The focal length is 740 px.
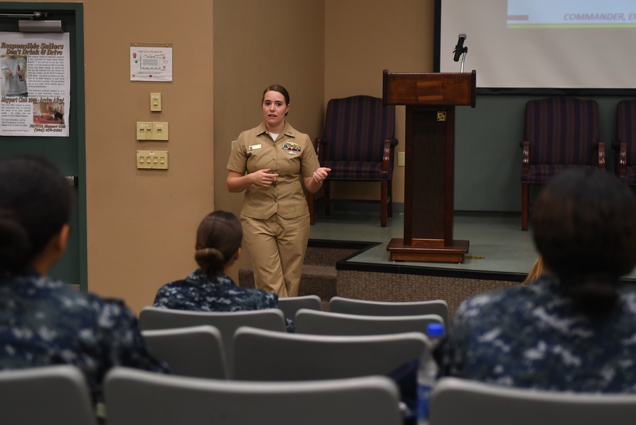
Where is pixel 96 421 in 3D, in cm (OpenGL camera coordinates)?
(-39, -37, -131)

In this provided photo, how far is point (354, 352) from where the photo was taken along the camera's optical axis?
166cm

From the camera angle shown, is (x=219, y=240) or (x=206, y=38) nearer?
(x=219, y=240)

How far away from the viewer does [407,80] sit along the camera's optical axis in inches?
168

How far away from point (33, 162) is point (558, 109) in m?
5.62

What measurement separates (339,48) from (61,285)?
5.88 m

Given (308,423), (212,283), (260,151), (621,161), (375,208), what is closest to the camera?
(308,423)

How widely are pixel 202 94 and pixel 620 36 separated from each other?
3.81 metres

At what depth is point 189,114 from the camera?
4.58 meters

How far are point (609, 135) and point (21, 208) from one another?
6014 millimetres

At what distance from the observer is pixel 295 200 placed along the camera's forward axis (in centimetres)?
433

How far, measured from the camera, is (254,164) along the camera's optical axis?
4.27 metres

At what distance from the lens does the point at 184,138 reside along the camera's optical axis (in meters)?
4.60

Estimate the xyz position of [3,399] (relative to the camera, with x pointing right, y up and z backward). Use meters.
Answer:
(-0.52, -0.31, -1.22)

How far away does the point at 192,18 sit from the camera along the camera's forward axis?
453cm

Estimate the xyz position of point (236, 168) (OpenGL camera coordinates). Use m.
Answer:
(-0.48, 0.26, -4.30)

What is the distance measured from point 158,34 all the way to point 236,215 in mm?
1267

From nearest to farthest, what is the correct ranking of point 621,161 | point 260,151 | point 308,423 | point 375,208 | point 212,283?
point 308,423 < point 212,283 < point 260,151 < point 621,161 < point 375,208

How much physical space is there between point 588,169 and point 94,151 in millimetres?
3727

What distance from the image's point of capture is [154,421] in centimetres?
124

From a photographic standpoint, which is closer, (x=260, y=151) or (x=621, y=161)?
(x=260, y=151)

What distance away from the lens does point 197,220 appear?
463cm

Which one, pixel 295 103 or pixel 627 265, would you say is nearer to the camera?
pixel 627 265
